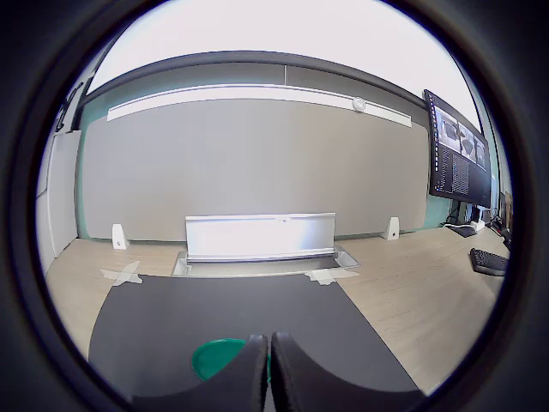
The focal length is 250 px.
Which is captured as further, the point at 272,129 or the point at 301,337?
the point at 272,129

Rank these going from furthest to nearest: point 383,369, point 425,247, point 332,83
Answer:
point 425,247, point 332,83, point 383,369

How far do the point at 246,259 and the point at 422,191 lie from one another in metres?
0.51

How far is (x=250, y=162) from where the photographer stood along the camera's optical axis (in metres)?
0.47

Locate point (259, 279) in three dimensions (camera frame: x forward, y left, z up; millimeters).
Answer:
(389, 29, -109)

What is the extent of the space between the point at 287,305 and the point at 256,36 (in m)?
0.53

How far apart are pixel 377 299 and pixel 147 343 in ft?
1.10

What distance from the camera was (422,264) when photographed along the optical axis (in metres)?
0.42

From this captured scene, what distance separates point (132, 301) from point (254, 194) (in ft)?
1.07

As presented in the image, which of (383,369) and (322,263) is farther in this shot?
(322,263)

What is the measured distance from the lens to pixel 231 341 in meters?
0.23

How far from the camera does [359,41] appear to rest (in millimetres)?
413

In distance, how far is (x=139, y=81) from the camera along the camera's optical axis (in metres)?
0.38

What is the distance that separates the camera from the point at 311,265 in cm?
47.8

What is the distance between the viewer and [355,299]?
1.075 ft

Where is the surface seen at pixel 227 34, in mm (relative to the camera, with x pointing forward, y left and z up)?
(364, 112, 405)

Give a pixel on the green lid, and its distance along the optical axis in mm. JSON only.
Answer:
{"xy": [215, 358], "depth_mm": 201}

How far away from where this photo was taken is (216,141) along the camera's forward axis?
0.44 meters
